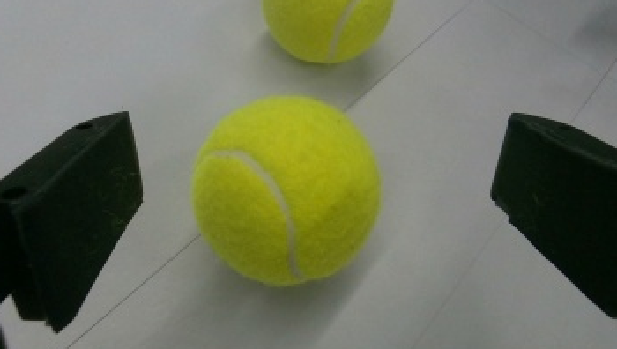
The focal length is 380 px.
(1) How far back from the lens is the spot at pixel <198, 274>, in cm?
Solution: 15.3 centimetres
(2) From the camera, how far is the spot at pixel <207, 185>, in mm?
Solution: 116 millimetres
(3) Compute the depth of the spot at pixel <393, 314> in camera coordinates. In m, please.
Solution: 0.158 metres
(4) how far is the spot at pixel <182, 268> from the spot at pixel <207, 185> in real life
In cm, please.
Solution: 5.4 centimetres
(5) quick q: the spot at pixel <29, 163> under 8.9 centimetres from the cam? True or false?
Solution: true
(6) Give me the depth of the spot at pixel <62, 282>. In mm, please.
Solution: 64 millimetres
